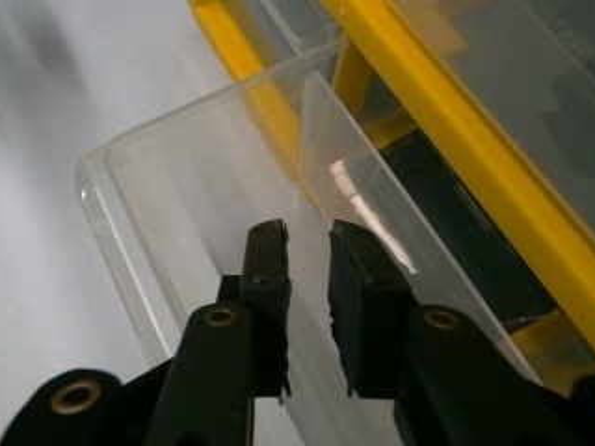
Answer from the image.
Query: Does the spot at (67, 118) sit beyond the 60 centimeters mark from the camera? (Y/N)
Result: N
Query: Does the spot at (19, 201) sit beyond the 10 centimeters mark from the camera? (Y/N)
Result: Y
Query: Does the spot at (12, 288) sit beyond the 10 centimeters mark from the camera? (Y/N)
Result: Y
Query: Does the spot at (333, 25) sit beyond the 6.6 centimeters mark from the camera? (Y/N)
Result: Y
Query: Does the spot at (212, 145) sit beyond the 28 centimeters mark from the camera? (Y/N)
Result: N
